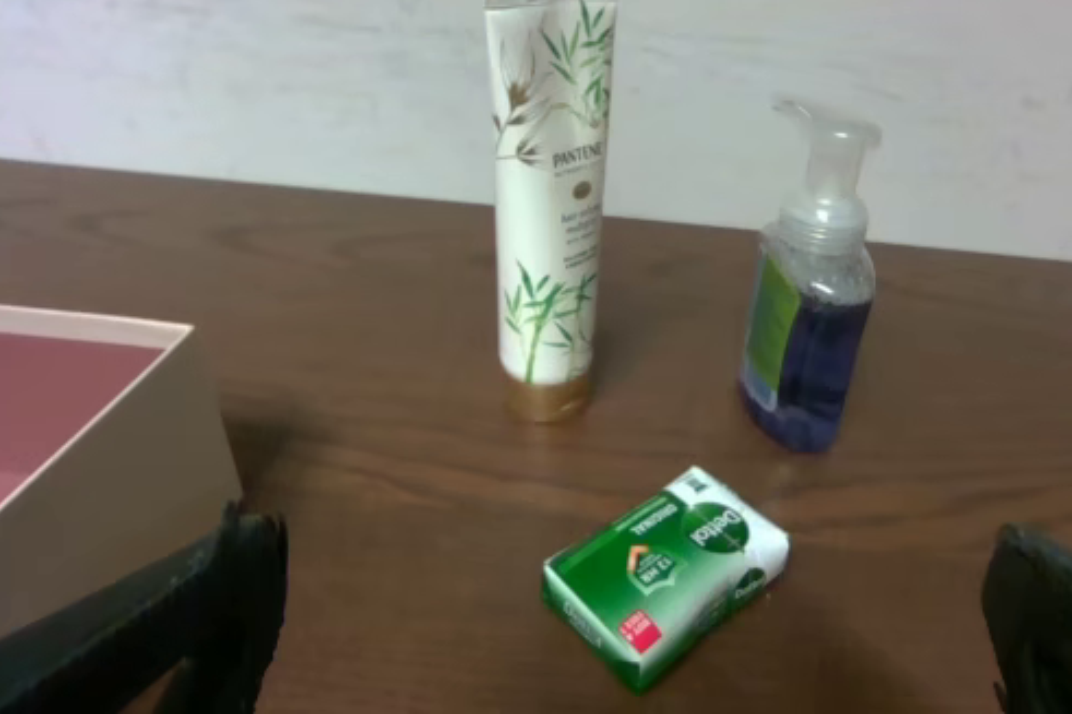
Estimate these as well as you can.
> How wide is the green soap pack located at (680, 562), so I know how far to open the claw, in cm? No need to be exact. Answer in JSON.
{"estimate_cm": 5}
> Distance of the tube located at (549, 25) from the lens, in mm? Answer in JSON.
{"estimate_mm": 292}
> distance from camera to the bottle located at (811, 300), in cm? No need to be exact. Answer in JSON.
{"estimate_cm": 33}
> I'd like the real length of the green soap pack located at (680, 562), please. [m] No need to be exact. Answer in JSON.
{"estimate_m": 0.08}
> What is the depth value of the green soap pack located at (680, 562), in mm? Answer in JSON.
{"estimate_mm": 269}
